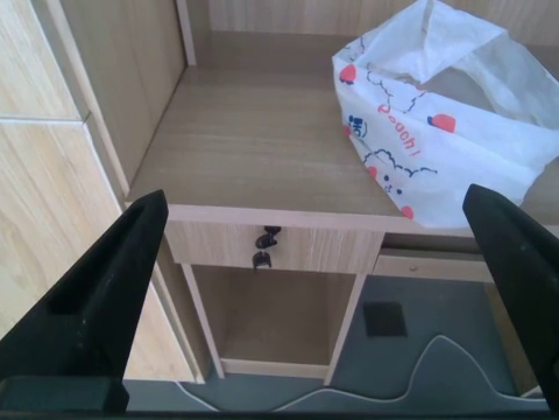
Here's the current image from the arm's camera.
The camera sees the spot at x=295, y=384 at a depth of 99.6 cm.
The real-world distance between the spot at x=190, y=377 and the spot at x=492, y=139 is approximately 82.2 cm.
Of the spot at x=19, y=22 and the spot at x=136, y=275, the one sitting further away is the spot at x=19, y=22.
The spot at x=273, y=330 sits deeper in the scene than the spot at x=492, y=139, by 56.7 cm.
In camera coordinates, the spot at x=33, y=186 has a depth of 44.9 cm.
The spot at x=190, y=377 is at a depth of 90.7 cm.
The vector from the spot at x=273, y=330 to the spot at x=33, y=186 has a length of 66.6 cm.
